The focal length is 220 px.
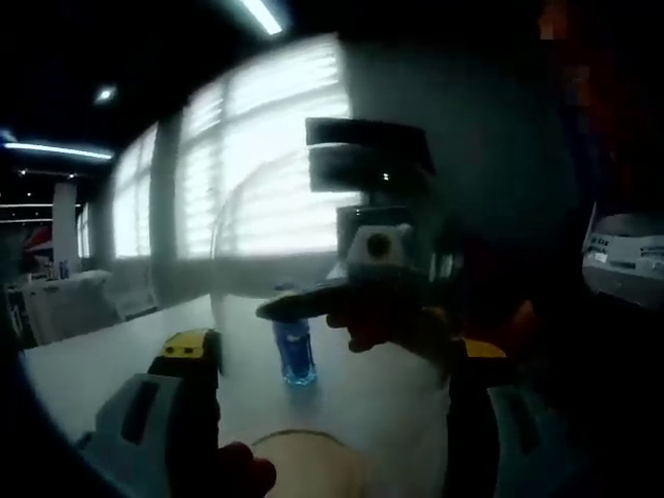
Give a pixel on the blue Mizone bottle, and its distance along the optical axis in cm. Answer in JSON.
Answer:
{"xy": [296, 354], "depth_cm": 36.1}

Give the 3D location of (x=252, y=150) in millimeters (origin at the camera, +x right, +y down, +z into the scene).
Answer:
(-614, -661, 1418)

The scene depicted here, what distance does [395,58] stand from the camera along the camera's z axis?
1076 mm

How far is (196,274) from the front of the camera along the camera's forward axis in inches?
64.02

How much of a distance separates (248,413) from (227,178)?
1595mm

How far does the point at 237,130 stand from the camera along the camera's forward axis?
144.8 centimetres

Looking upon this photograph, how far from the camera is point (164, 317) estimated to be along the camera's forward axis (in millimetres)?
672

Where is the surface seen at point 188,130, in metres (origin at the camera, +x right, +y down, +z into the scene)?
(-1.478, -1.110, 1.601)

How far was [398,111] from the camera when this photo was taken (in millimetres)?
1104

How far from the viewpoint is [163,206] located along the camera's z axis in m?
1.701

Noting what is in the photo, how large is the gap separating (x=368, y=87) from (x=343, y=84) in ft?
0.574

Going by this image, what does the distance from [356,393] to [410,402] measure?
10.2 cm

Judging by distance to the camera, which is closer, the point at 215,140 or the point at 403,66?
the point at 403,66

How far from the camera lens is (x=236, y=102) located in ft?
4.750

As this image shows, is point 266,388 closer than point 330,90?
Yes

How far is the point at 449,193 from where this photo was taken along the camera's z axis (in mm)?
1031

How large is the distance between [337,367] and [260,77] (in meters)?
2.013

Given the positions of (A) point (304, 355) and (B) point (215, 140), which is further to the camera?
(B) point (215, 140)

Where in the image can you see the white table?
(104, 363)
